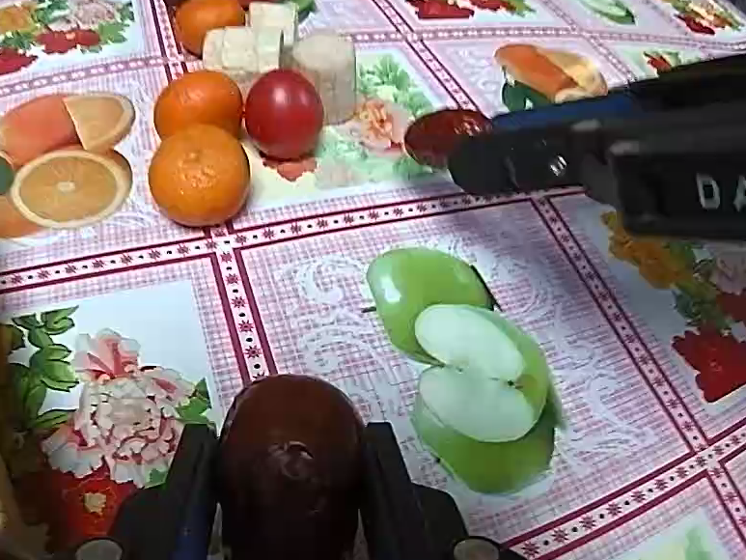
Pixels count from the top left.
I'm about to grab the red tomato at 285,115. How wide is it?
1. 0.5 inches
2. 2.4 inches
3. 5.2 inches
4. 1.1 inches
4

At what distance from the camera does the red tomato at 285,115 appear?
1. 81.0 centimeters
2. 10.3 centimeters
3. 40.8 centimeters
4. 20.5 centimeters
4

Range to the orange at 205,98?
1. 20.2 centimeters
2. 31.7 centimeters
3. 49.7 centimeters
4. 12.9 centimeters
1

